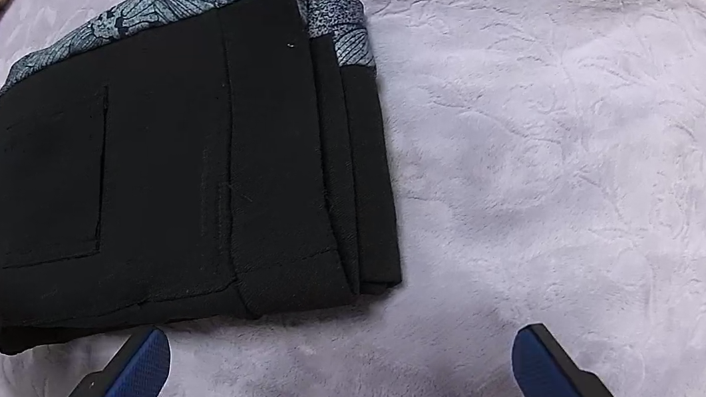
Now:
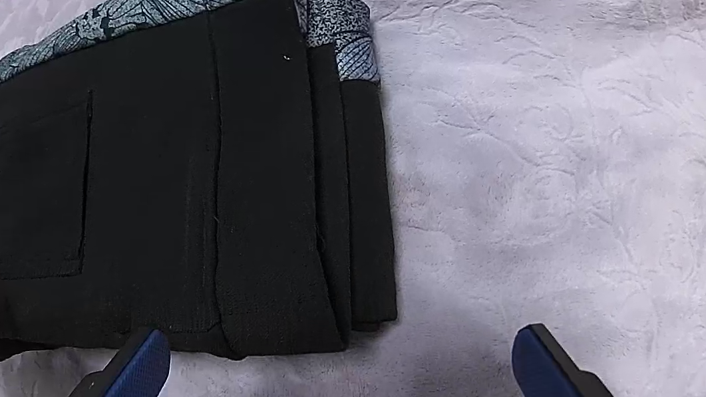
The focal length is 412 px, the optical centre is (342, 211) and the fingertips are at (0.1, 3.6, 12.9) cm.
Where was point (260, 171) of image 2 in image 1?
[271, 145]
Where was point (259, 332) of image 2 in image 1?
[274, 289]
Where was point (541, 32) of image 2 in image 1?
[523, 18]
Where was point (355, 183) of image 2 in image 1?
[358, 155]
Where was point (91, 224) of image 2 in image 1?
[108, 206]
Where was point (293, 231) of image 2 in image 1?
[303, 196]
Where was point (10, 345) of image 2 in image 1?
[24, 332]
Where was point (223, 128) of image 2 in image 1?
[234, 110]
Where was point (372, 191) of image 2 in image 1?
[373, 165]
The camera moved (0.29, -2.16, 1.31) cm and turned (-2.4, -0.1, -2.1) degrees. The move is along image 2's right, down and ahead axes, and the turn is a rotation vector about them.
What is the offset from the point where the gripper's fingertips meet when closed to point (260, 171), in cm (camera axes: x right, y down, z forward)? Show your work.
In image 1: (271, 145)
Lens distortion: small
With the camera's turn undone = (271, 145) rotated by (2.4, 0.1, 2.1) degrees = (274, 125)
Shift in y = 125 - 171 = -46 px
Pixels from centre = 125 - 211 = -86 px
Depth = (focal length * move down - pixels from centre * move ahead) / shift = (412 * (-2.16) - (-86) * 1.31) / (-46) = (-889.92 - (-112.66)) / (-46) = -777.26 / (-46) = 16.9 cm
Right of the camera = (x - centre x) * depth / focal length = (260 - 342) * 16.9 / 412 = -3.4 cm
Down from the camera = (y - centre y) * depth / focal length = (171 - 211) * 16.9 / 412 = -1.6 cm
From the fingertips = (right, down, depth) - fingertips = (-3.4, -1.6, 16.9) - (0.1, 3.6, 12.9) = (-3.5, -5.2, 4.0) cm
Between the fingers? no
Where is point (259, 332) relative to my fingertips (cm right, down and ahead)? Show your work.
In image 1: (274, 289)
Lens distortion: small
With the camera's turn undone = (274, 289) rotated by (2.4, 0.1, 2.1) degrees = (273, 269)
Shift in y = 269 - 332 = -63 px
Pixels from centre = 269 - 211 = 58 px
Depth = (focal length * move down - pixels from centre * move ahead) / shift = (412 * (-2.16) - 58 * 1.31) / (-63) = (-889.92 - 75.98) / (-63) = -965.9 / (-63) = 15.3 cm
Right of the camera: about -3.2 cm
Down from the camera: about 4.7 cm
From the fingertips = (right, down, depth) - fingertips = (-3.2, 4.7, 15.3) - (0.1, 3.6, 12.9) = (-3.3, 1.1, 2.4) cm
Between the fingers? no
